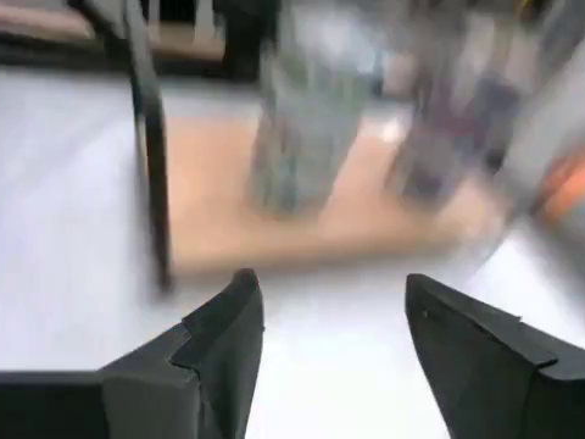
### Say the depth of the spot at pixel (196, 216). Give it in millimeters.
355 mm or so.

### Does the spot at pixel (441, 407) lie farther from the camera than the spot at pixel (141, 320)? Yes or no?
No

### What is the depth value of the spot at pixel (518, 87) (millimeters)?
It's about 348 mm away.

### Is the spot at pixel (179, 298) or the spot at pixel (276, 420) the nearer one?
The spot at pixel (276, 420), it seems.

### Is the spot at pixel (583, 327) out past 680 mm from the camera? Yes or no?
No

### For the log: distance between the spot at pixel (179, 298) and the spot at pixel (196, 216) (millimeters)?
It comes to 73 mm.

